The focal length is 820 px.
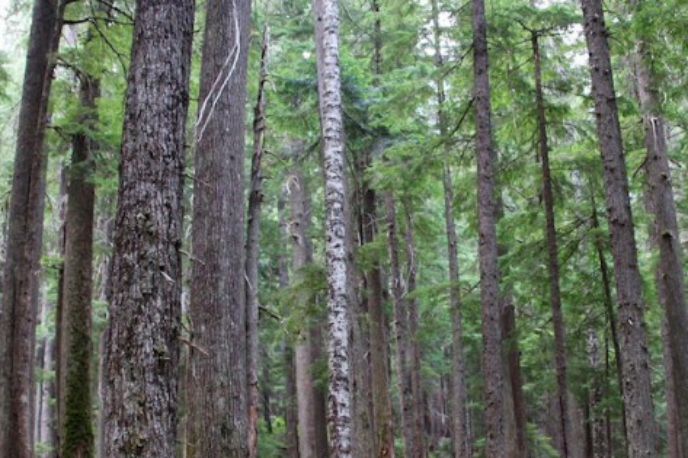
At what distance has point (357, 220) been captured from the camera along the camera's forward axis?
70.5 ft

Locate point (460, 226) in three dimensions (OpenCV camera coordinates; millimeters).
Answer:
(5935, -84, 41499)

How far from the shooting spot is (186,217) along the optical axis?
24.2 meters

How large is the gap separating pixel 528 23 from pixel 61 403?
458 inches

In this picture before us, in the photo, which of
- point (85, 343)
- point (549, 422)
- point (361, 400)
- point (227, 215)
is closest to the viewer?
point (227, 215)

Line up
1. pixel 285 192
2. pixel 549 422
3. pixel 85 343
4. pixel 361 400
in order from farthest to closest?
pixel 549 422 > pixel 285 192 > pixel 361 400 > pixel 85 343

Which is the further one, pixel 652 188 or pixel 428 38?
pixel 428 38

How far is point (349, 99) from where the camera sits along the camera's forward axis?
2030 centimetres

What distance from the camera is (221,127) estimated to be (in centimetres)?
1080

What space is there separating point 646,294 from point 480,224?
10.9 metres

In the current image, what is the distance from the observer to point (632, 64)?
18390 mm

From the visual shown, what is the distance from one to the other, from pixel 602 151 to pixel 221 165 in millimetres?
6176

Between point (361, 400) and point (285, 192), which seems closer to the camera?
point (361, 400)

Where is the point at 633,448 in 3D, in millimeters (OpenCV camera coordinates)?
(4428, 3349, 11980)

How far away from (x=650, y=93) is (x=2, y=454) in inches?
527

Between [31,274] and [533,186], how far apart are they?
11713 mm

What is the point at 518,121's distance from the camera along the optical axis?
17375mm

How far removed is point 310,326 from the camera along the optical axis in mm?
19858

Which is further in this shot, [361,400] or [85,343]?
[361,400]

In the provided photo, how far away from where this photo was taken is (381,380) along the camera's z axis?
63.8ft

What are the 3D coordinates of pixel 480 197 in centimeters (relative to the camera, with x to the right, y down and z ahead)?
(233, -52, 1392)

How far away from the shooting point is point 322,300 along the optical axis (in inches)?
677

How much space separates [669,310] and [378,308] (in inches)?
279
